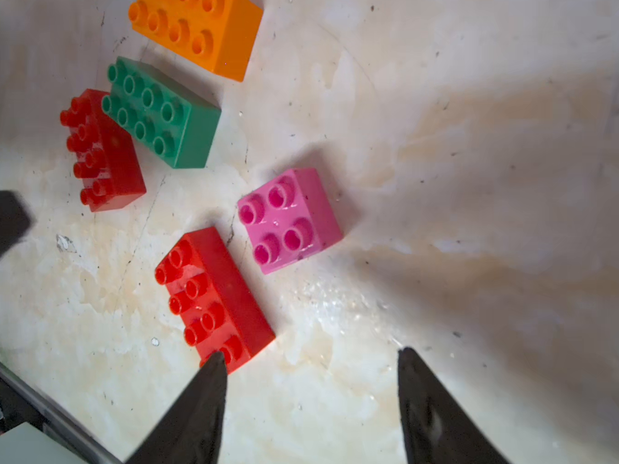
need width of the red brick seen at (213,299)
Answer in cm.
Somewhere near 3.8 cm.
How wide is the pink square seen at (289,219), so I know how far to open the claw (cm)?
3.7 cm wide.
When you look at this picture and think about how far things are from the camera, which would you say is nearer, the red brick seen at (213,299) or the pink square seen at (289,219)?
That's the pink square.
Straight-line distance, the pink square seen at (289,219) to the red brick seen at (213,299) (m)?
I'd say 0.061 m.
